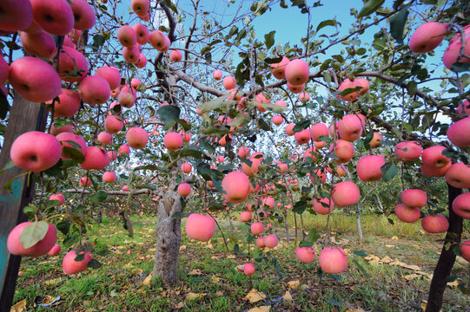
**Estimate the camera's range to the spot at (39, 46). Report lengths in cm. Return JSON.**
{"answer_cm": 44.9}

**How much distance separates the camera from the spot at (9, 13)? Report lengths in cm. Return JSON.**
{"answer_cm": 35.3}

**Where along the depth axis is the green leaf at (399, 23), counting from the camera? Report lengths in cm. Return JSON.**
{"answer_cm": 43.5}

